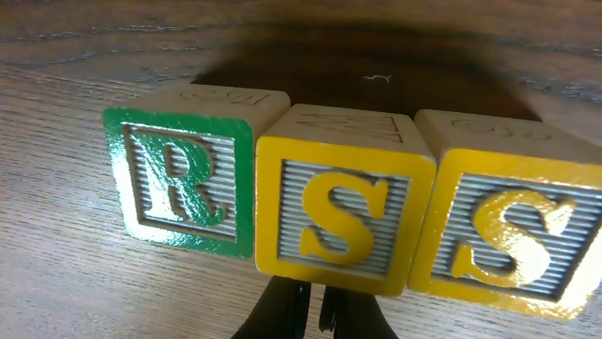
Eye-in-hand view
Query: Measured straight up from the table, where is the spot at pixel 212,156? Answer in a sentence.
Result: It's 3.0 centimetres up.
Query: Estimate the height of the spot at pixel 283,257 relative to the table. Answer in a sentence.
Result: Its height is 3.0 centimetres.
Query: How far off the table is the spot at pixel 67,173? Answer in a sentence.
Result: Its height is 0.0 centimetres.
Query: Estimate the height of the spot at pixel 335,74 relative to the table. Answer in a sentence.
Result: It's 0.0 centimetres up.
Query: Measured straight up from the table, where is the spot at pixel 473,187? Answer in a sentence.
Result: Its height is 3.0 centimetres.
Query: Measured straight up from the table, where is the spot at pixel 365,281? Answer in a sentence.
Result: It's 3.1 centimetres up.
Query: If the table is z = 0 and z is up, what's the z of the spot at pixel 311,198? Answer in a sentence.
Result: Its height is 3.0 centimetres.
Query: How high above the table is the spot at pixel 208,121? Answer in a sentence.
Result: Its height is 3.0 centimetres.
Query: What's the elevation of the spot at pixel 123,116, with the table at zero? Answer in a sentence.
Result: It's 3.0 centimetres up.
